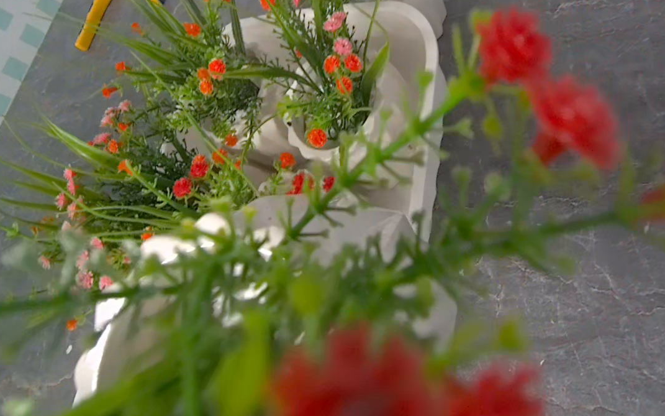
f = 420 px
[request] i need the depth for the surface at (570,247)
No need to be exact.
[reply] 0.27 metres
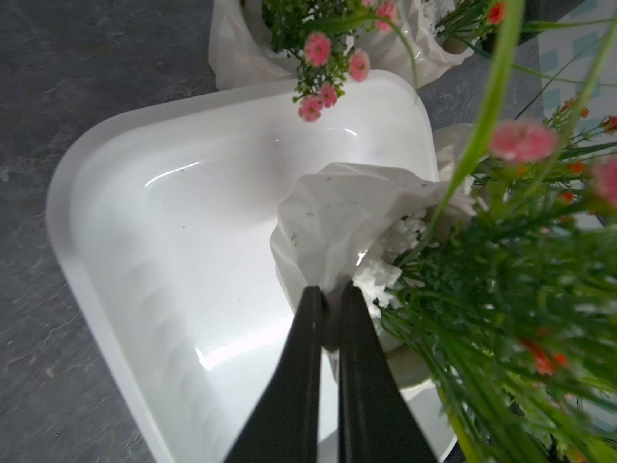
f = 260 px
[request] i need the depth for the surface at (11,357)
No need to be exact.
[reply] 0.17 metres
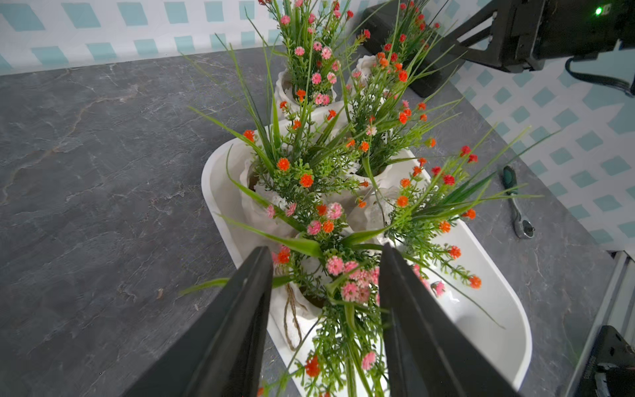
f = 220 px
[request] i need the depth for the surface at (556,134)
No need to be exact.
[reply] 0.54 metres
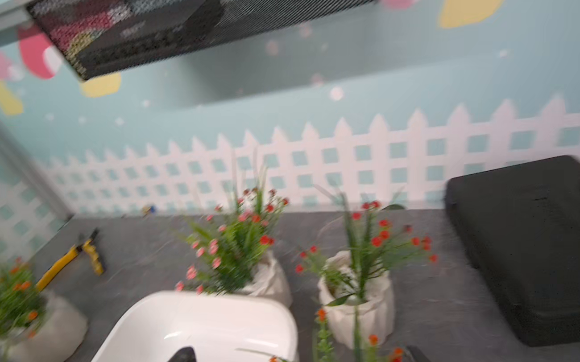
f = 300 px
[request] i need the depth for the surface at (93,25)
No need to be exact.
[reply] 0.41 metres
